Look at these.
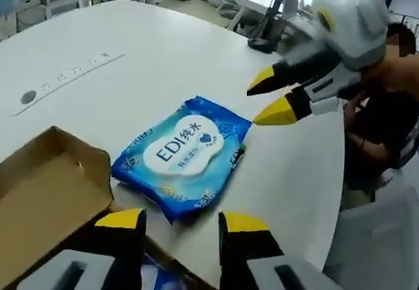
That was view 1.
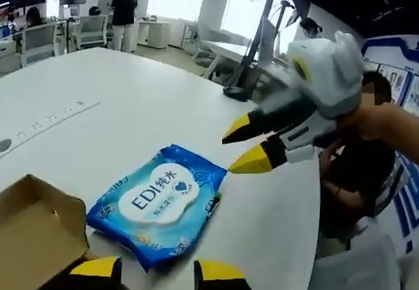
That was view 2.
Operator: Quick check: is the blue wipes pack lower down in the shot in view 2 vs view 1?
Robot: Yes
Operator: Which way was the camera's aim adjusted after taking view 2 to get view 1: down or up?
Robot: Down
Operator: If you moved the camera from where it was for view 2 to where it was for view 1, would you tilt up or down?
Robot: Down
